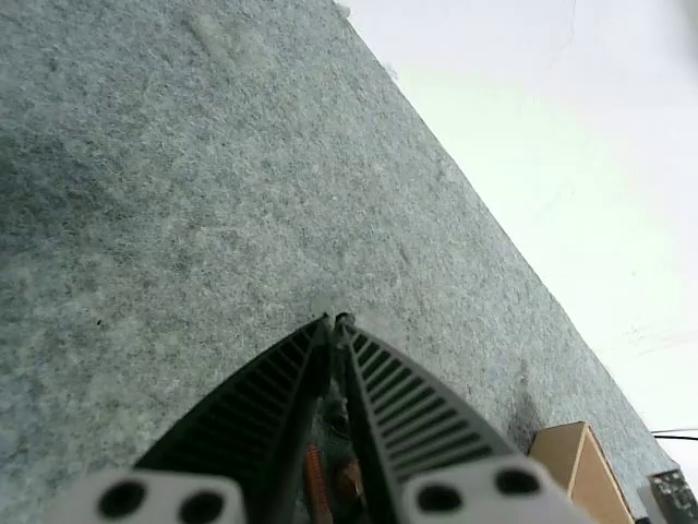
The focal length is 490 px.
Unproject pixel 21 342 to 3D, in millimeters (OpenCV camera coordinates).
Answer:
(-103, 25, 154)

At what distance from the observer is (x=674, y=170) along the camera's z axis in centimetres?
42.4

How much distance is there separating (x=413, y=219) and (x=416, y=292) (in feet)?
0.20

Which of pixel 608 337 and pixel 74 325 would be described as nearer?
pixel 74 325

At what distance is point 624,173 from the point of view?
0.44 metres

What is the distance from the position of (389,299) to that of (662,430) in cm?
54.8

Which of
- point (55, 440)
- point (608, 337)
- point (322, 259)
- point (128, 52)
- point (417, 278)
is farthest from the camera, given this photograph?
point (608, 337)

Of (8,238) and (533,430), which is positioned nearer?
(8,238)

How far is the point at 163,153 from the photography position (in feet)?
0.73

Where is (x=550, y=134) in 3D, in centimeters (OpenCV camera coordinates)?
(17.5, -11.1, 43.2)

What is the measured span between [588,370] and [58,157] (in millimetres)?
551

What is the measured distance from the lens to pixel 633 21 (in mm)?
363

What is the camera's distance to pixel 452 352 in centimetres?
34.8

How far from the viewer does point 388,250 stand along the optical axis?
33.3 centimetres

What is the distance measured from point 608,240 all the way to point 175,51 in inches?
16.66

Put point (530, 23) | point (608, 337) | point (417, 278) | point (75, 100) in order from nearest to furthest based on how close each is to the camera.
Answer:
point (75, 100)
point (417, 278)
point (530, 23)
point (608, 337)

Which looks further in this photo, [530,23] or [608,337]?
[608,337]

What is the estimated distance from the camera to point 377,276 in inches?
12.30

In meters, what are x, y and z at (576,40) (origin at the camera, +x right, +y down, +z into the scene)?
(0.174, -0.170, 0.380)

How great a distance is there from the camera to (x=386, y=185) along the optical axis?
0.36 metres

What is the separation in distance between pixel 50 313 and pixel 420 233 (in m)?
0.26

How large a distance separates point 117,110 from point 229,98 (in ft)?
0.23

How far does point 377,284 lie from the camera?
0.31m
